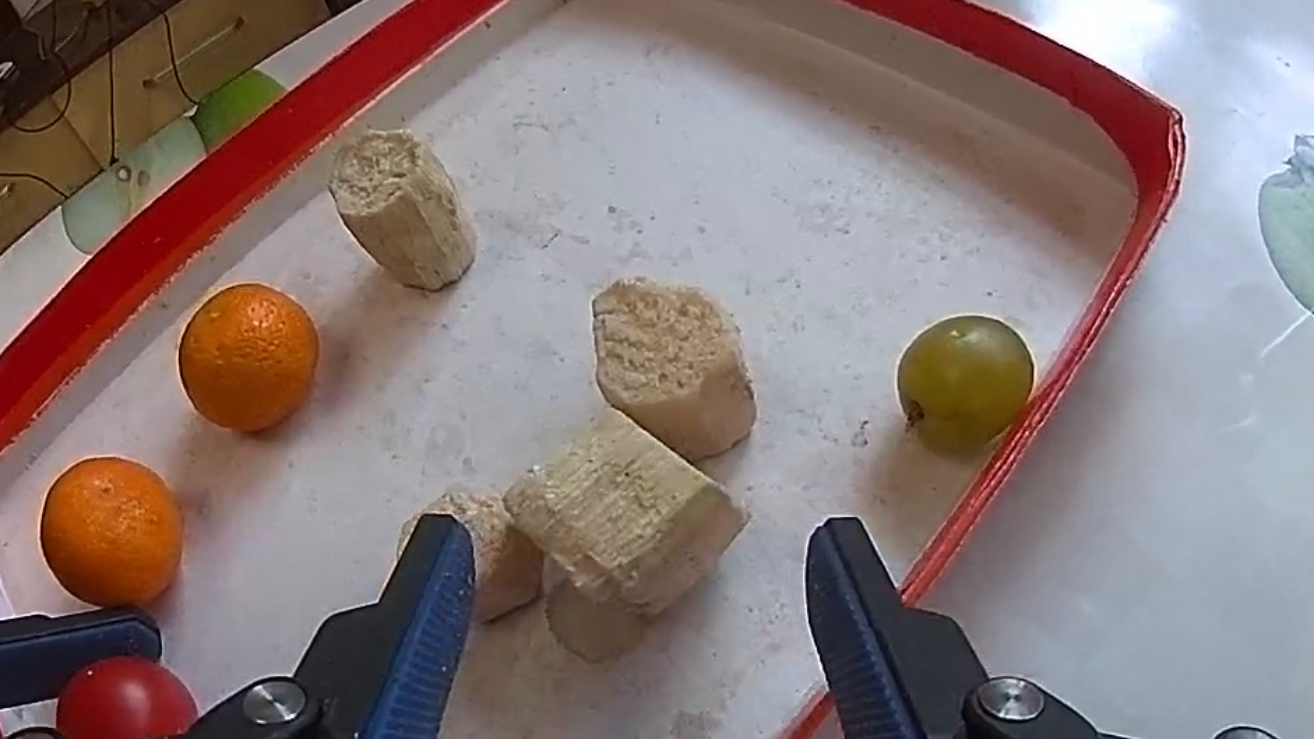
Q: Cutting the photo along a vertical line between the red tomato at [119, 699] and the beige chunk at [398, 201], which half, right or left, would the beige chunk end up in?
A: Right.
Q: If you stood behind the lens, would the red tomato at [119, 699] be on your right compared to the beige chunk?
A: No.
Q: Rotate this image 180 degrees: would the red tomato at [119, 699] then appear lower than the beige chunk?
A: No.
